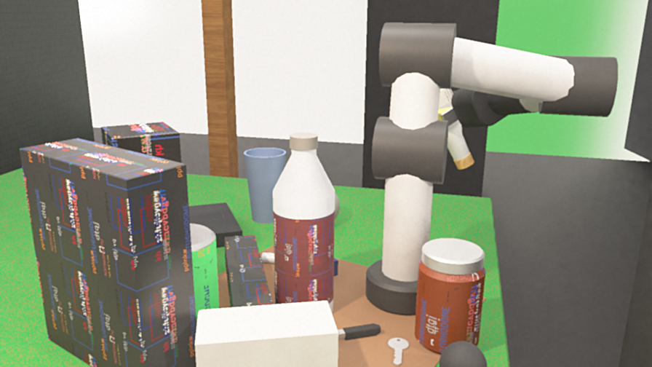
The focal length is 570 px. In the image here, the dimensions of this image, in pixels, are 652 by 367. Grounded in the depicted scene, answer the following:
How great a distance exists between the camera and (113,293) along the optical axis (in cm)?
48.8

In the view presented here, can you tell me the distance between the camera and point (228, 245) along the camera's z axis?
0.731 meters

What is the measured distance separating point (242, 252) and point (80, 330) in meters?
0.220

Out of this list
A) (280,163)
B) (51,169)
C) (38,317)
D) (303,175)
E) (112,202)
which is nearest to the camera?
(112,202)

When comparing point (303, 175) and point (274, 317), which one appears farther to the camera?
point (303, 175)

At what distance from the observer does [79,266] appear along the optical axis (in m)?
0.513

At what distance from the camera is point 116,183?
0.445m

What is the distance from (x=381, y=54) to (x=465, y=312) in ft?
0.904

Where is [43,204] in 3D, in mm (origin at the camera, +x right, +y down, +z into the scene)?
(-263, 19, 528)

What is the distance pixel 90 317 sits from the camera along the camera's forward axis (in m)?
0.522

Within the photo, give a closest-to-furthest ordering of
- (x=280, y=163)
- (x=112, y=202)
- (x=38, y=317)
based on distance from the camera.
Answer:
(x=112, y=202) < (x=38, y=317) < (x=280, y=163)

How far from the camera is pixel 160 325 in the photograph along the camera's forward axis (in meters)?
0.491

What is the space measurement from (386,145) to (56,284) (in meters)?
0.358

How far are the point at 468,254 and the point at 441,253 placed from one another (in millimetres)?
26

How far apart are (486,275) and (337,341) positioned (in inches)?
12.50

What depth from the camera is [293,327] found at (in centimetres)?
50.3

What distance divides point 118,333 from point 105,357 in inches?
1.67

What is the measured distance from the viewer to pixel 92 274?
50.2 cm

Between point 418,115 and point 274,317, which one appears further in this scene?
point 418,115

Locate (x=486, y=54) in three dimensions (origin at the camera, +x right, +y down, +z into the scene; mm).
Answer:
(174, -140, 613)

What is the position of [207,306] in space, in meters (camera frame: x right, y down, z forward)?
(-0.120, 0.125, 0.575)

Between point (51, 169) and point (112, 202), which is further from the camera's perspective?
point (51, 169)

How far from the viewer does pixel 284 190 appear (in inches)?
23.29
